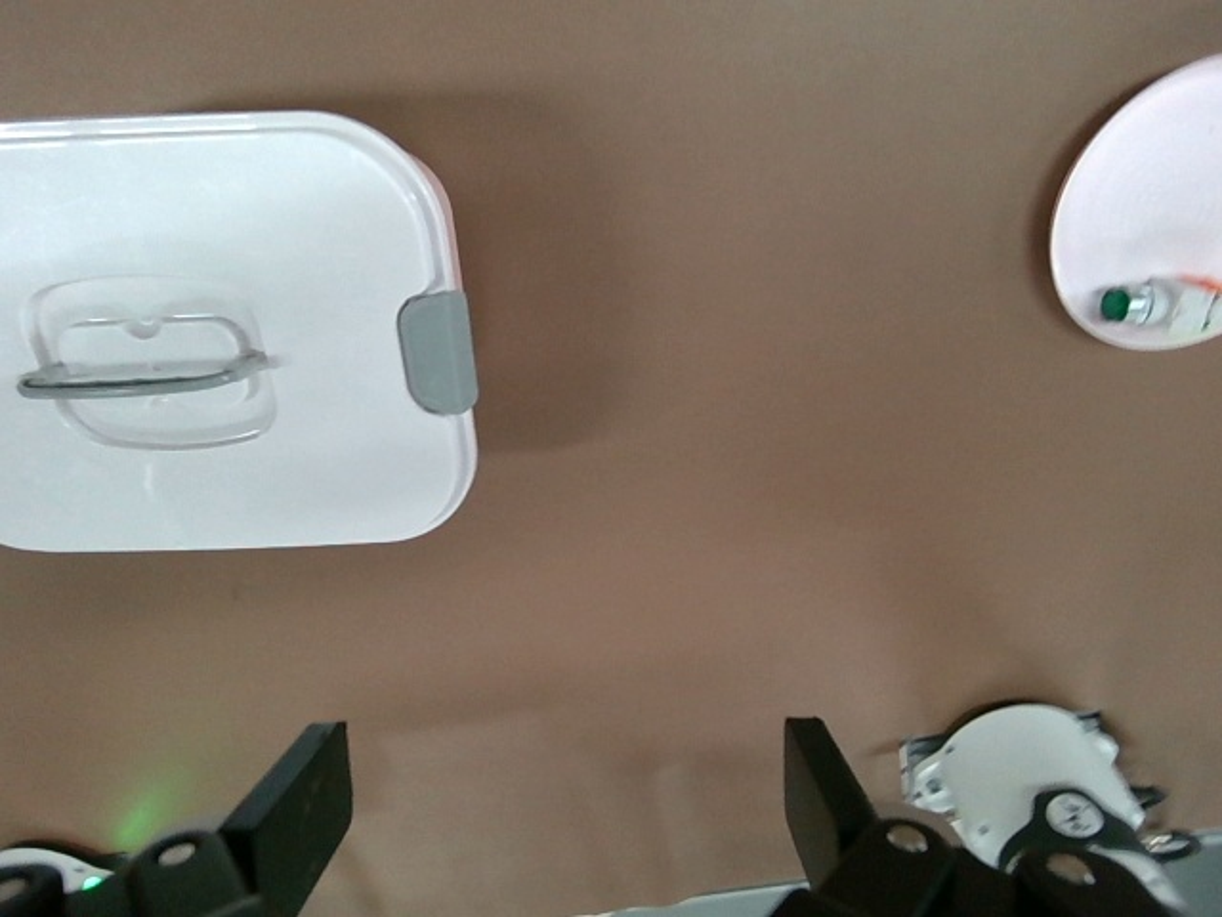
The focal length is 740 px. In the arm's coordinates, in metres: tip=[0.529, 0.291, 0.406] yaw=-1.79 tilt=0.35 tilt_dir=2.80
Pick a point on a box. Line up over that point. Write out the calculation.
Box: pixel (220, 325)
Where the gripper would land: (619, 288)
Error right in the image ≈ -0.205 m
Error up in the image ≈ 0.019 m, ignoring height (the point only appears below the landing spot because of the viewpoint)
Image right, in the arm's axes = (cos(yaw), sin(yaw)) = (cos(-1.79), sin(-1.79)) = (-0.217, -0.976)
Image up, in the arm's axes = (-sin(yaw), cos(yaw)) = (0.976, -0.217)
Move = error right × image right + error up × image up = -0.205 × (-0.217, -0.976) + 0.019 × (0.976, -0.217) = (0.063, 0.196) m
Goal = tip + move = (0.529, 0.291) + (0.063, 0.196) = (0.592, 0.487) m
Length of the move = √(0.063² + 0.196²) = 0.206 m
Lined up to begin with (within 0.02 m)? 0.206 ≥ 0.02, so no
